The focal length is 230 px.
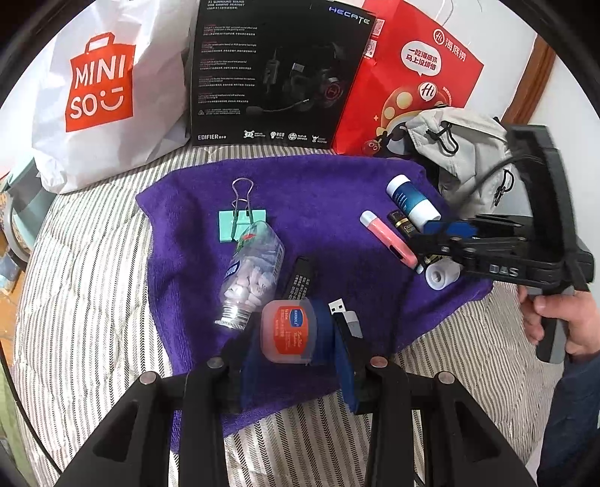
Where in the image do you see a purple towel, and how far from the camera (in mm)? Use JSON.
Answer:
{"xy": [319, 195], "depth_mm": 254}

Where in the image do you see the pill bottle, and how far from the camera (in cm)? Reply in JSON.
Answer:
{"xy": [253, 270], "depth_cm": 15.1}

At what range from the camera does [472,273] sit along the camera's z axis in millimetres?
128

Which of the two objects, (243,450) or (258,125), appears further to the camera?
(258,125)

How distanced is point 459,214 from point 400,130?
0.172 meters

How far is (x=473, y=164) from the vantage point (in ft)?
0.819

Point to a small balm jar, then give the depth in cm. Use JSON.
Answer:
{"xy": [288, 330], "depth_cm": 10.6}

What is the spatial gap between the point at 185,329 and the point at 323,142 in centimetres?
31.6

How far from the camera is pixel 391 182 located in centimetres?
26.7

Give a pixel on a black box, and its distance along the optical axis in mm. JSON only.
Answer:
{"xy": [278, 71], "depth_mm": 210}

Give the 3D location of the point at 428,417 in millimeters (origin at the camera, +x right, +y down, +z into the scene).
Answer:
(46, 55, 57)

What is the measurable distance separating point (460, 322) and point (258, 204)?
256 mm

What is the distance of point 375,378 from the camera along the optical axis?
0.071 meters

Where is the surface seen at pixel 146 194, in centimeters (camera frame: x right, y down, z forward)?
(-13.7, -6.0, 17.1)

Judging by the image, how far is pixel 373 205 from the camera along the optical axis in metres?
0.267

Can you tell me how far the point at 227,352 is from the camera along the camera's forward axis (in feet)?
0.276

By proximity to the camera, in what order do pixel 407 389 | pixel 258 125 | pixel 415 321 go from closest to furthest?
pixel 407 389, pixel 415 321, pixel 258 125

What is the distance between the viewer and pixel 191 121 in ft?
0.782

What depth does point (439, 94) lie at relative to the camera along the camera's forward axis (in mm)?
233

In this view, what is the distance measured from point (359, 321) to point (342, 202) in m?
0.139

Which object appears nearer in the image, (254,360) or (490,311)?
(254,360)
